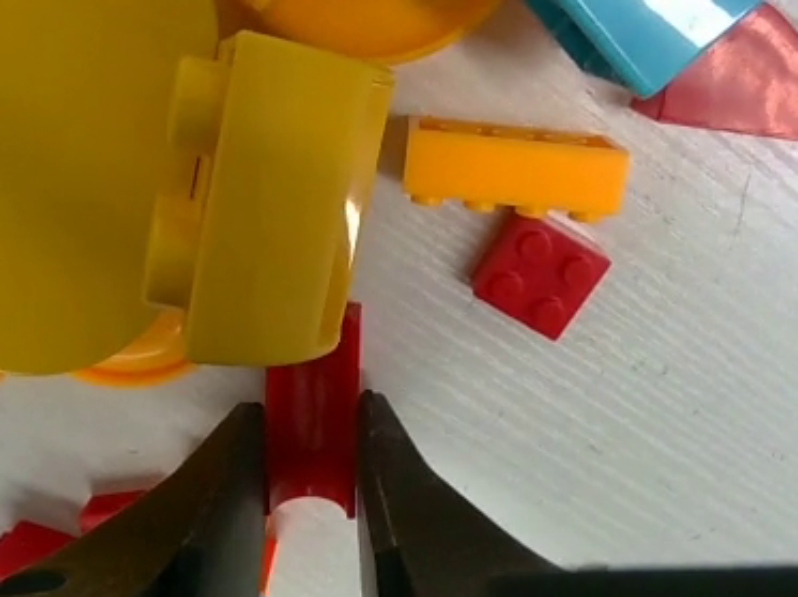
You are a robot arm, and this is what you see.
For the small red plastic brick at pixel 540,272, the width is 0.02 meters.
From the lens, the small red plastic brick at pixel 540,272 is about 0.13 meters away.
